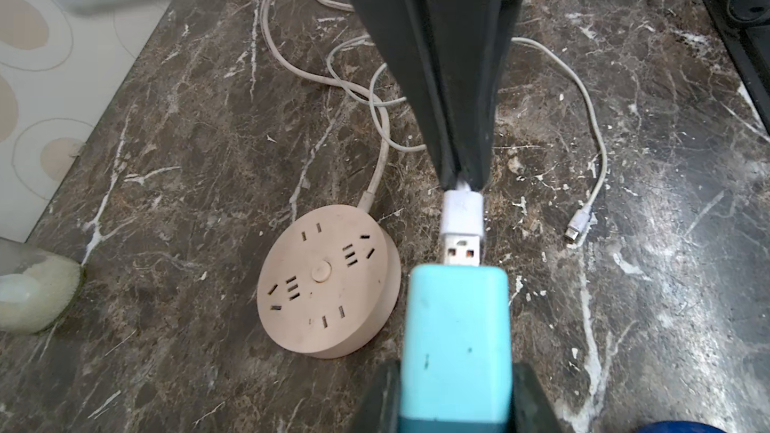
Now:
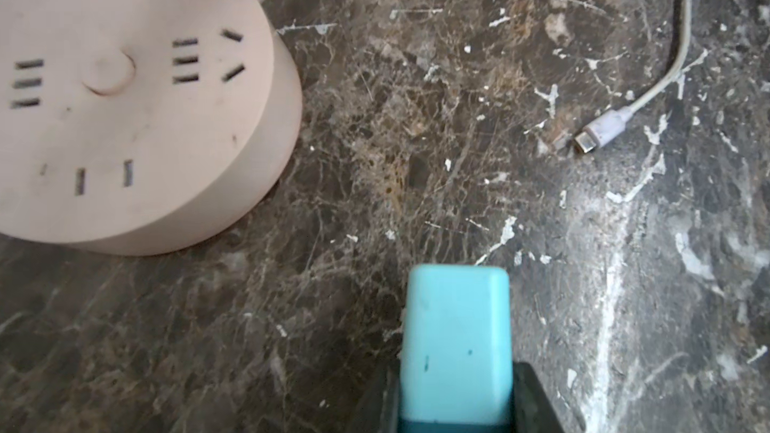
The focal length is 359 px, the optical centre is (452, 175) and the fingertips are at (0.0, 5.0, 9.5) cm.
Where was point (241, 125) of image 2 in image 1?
[380, 274]
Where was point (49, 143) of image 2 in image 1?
[308, 310]
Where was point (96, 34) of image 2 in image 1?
[312, 256]
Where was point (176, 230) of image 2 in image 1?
[364, 333]
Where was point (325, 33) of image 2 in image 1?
[399, 215]
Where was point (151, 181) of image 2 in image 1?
[351, 312]
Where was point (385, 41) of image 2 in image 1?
[429, 207]
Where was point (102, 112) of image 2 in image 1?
[324, 290]
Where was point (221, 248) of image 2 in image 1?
[380, 339]
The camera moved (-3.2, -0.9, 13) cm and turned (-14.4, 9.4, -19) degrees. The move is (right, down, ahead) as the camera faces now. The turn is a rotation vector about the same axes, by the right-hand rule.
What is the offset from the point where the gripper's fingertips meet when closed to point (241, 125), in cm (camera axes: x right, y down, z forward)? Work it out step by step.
In image 1: (380, 274)
Lens distortion: small
With the camera's turn undone = (380, 274) rotated by (14.4, -9.4, 19) degrees = (305, 146)
Parallax in x = 305 - 241 = 64 px
Pixels from centre = 305 - 452 = -147 px
Depth = (focal length * move right - pixels from centre * move ahead) / parallax = (359 * (-3.2) - (-147) * 13) / 64 = (-1148.8 - (-1911)) / 64 = 762.2 / 64 = 11.9 cm
Right of the camera = (x - centre x) * depth / focal length = (241 - 452) * 11.9 / 359 = -7.0 cm
Down from the camera = (y - centre y) * depth / focal length = (125 - 175) * 11.9 / 359 = -1.7 cm
Offset = (right, down, depth) - fingertips = (-7.0, -1.7, 11.9) - (0.0, 5.0, 9.5) = (-7.0, -6.7, 2.4) cm
Between the fingers? no
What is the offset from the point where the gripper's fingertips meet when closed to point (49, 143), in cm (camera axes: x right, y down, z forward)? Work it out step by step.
In image 1: (308, 310)
Lens distortion: small
With the camera's turn undone = (308, 310) rotated by (14.4, -9.4, 19) degrees = (219, 158)
Parallax in x = 219 - 49 = 170 px
Pixels from centre = 219 - 452 = -233 px
Depth = (focal length * move right - pixels from centre * move ahead) / parallax = (359 * (-3.2) - (-233) * 13) / 170 = (-1148.8 - (-3029)) / 170 = 1880.2 / 170 = 11.1 cm
Right of the camera = (x - centre x) * depth / focal length = (49 - 452) * 11.1 / 359 = -12.5 cm
Down from the camera = (y - centre y) * depth / focal length = (143 - 175) * 11.1 / 359 = -1.0 cm
Offset = (right, down, depth) - fingertips = (-12.5, -1.0, 11.1) - (0.0, 5.0, 9.5) = (-12.5, -6.0, 1.6) cm
Between the fingers? no
